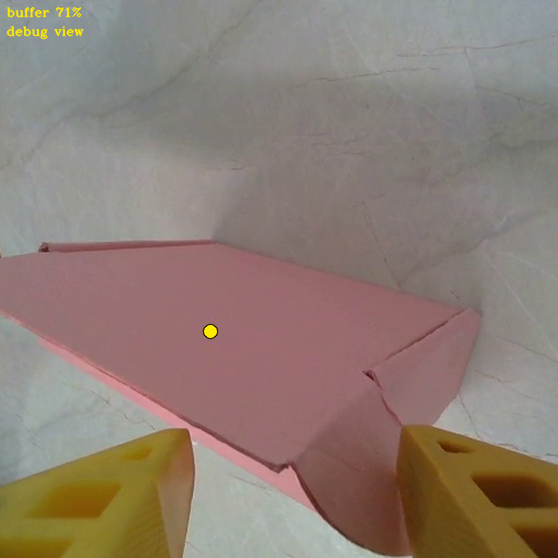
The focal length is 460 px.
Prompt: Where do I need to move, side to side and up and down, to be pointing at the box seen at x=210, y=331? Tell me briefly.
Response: Shift it 22 millimeters left and 6 millimeters up.

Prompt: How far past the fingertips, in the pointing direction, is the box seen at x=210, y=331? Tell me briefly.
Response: 36 millimeters more.

